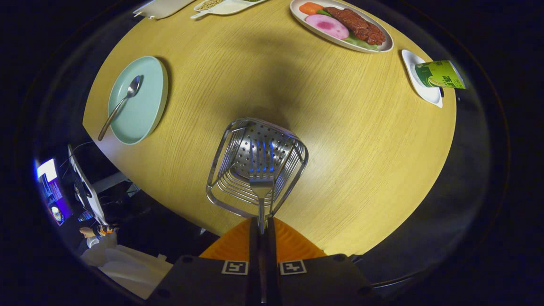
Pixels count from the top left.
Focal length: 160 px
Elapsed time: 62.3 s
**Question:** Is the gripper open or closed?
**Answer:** Closed around a utensil handle

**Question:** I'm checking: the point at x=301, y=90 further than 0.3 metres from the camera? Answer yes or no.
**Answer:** no

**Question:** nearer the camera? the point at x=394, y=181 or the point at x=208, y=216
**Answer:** the point at x=394, y=181

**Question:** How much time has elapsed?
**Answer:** 62.3 seconds have elapsed.

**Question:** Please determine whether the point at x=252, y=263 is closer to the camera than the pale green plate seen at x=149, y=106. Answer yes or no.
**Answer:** yes

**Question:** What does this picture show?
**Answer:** A fisheye view from a gripper shows a wooden table with a slotted metal utensil over a wire rack or basket, a pale green plate with a spoon, and other dishes around the edge.

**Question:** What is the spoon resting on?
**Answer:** The pale green plate

